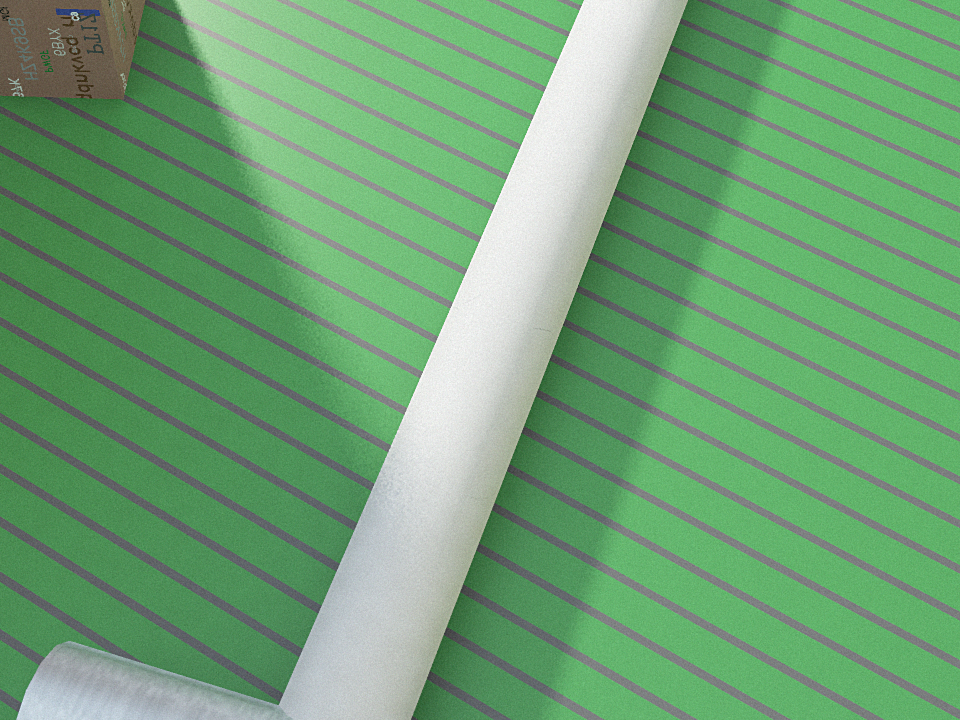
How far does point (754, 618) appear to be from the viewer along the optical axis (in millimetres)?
382

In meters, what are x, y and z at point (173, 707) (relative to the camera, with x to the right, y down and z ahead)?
(-0.057, 0.064, 0.342)

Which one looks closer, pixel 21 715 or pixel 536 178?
pixel 21 715

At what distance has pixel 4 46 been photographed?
1.501 feet

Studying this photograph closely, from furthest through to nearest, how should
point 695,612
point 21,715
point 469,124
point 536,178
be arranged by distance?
point 469,124 → point 536,178 → point 695,612 → point 21,715

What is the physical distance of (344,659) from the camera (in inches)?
13.74

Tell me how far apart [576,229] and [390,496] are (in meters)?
0.08

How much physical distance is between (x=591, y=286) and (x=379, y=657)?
12.1 centimetres

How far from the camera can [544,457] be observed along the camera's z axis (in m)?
0.41

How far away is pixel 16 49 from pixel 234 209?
6.9 cm

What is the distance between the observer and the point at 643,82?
0.45 meters

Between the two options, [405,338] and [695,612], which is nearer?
[695,612]

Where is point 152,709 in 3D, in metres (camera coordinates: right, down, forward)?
(-0.061, 0.065, 0.342)

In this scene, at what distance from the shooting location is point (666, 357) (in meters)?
0.42

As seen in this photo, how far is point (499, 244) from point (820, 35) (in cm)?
12.7

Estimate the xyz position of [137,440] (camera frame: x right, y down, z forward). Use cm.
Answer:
(-7.6, 1.8, 41.0)

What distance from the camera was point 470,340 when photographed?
39.4 centimetres

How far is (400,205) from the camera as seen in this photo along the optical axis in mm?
450

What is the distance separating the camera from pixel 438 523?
1.208 feet

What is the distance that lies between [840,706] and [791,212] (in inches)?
5.14

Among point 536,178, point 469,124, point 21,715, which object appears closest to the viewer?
point 21,715

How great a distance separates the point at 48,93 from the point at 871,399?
8.62 inches
